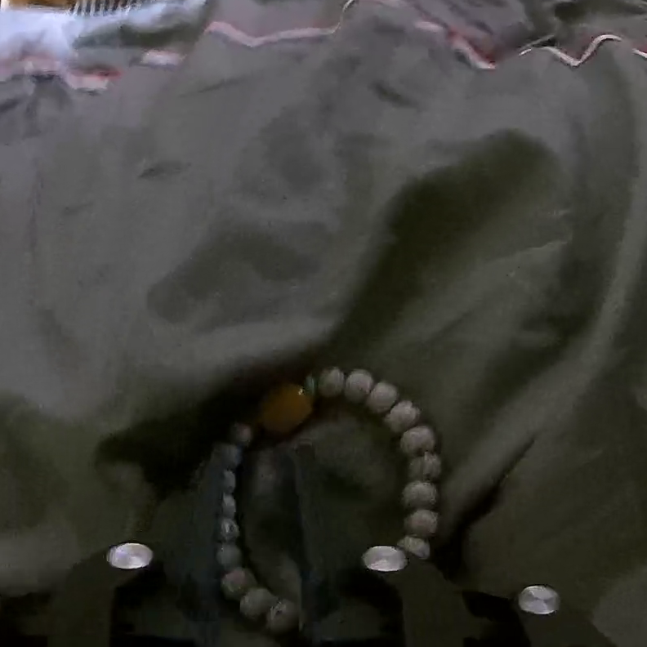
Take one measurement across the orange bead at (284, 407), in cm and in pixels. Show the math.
True size ≈ 1.4 cm
Edges: (263, 426), (304, 391)
Apparent size = √((304 − 263)² + (426 − 391)²) = 54 px
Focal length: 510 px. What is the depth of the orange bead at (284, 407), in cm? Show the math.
Depth = focal length × true size / apparent size = 510 × 1.4 / 54 = 13.2 cm
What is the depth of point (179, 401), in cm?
11.9
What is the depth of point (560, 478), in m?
0.104
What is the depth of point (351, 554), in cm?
8.3
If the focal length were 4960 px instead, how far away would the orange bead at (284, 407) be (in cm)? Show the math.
Depth = focal length × true size / apparent size = 4960 × 1.4 / 54 = 128.6 cm
